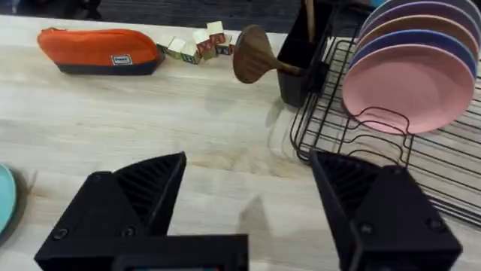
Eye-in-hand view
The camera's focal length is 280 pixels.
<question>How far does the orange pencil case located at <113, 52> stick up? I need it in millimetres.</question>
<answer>93 millimetres</answer>
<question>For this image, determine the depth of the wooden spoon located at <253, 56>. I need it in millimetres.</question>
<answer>351 millimetres</answer>
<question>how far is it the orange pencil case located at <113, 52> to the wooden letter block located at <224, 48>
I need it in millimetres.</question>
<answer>216 millimetres</answer>
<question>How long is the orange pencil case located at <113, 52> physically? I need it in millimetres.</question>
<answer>231 millimetres</answer>
